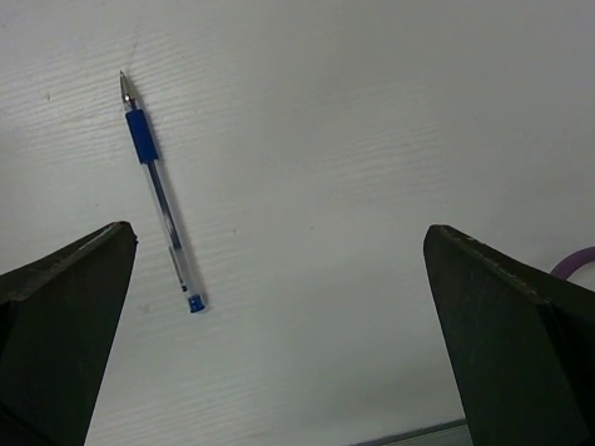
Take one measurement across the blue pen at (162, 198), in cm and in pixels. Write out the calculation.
Physical size: about 13.5 cm
Edge pixels: (121, 73), (199, 311)
Size in the image = sqrt((199 - 121)^2 + (311 - 73)^2) = 250 px
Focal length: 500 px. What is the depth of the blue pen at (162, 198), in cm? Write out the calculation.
Distance from the camera = focal length * physical size / size in the image = 500 * 13.5 / 250 = 27.0 cm
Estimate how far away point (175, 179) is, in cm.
26.8
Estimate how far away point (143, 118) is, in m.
0.266
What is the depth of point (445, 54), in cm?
26.7
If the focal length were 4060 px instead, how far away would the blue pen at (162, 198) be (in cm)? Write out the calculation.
Distance from the camera = focal length * physical size / size in the image = 4060 * 13.5 / 250 = 219.2 cm
